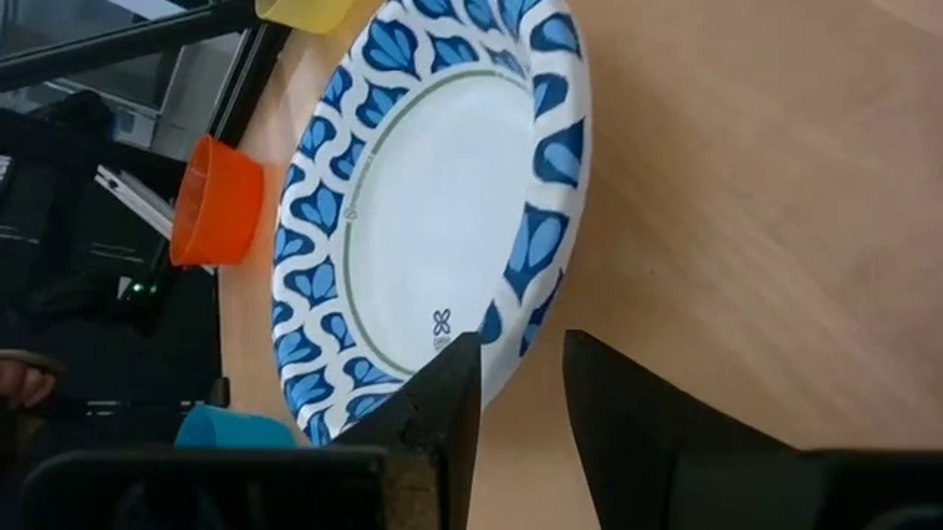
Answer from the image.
How far do I shift left or right to line up with the blue-rimmed bowl at (428, 221)?
1: right 0.03 m
2: left 0.03 m
2: left 0.03 m
In the direction the fingers point, how far is the blue-rimmed bowl at (428, 221) ahead of the jaws?
1: 0.10 m
2: 0.06 m
1: 0.10 m
